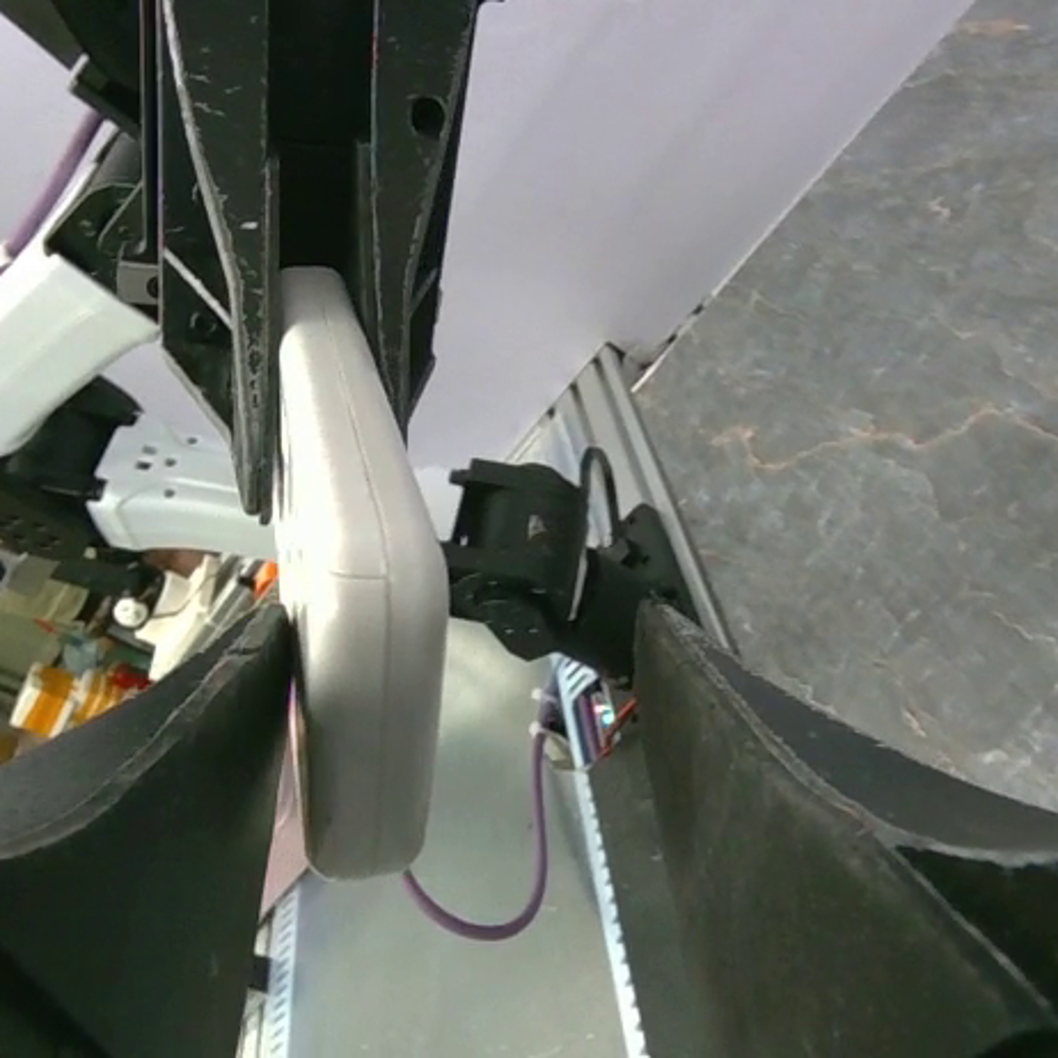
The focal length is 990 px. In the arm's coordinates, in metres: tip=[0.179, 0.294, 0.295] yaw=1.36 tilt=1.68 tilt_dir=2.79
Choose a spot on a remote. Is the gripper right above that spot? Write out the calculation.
Remote: pixel (360, 580)
Going straight down, the gripper lands: right of the picture
Error right in the picture ≈ 0.019 m, ignoring height (the point only appears left of the landing spot because of the viewpoint)
Error up in the picture ≈ -0.022 m
Picture right, in the arm's axes = (cos(yaw), sin(yaw)) = (cos(1.36), sin(1.36)) = (0.209, 0.978)
Picture up, in the arm's axes = (-sin(yaw), cos(yaw)) = (-0.978, 0.209)
Move = error right × picture right + error up × picture up = 0.019 × (0.209, 0.978) + (-0.022) × (-0.978, 0.209) = (0.025, 0.014) m
Target = tip + move = (0.179, 0.294) + (0.025, 0.014) = (0.204, 0.308) m
Distance to move = √(0.025² + 0.014²) = 0.029 m
Lined up (within 0.02 m)? 0.029 ≥ 0.02, so no
